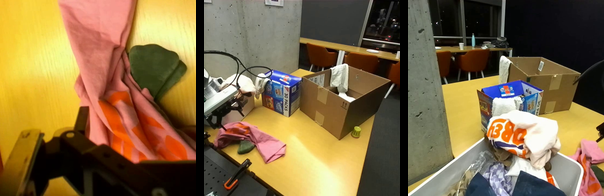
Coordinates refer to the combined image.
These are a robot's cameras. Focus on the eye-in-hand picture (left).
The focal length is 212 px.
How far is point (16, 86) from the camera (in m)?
0.394
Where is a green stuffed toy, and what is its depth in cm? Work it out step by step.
Position in the image: (152, 67)
Endpoints: (134, 46), (173, 85)
Apparent size = sqrt((173 - 134)**2 + (85 - 46)**2) = 55 px
True size ~ 7.8 cm
Distance from the camera = focal length * true size / apparent size = 212 * 7.8 / 55 = 30.1 cm
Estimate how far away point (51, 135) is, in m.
0.376
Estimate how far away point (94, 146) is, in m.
0.101
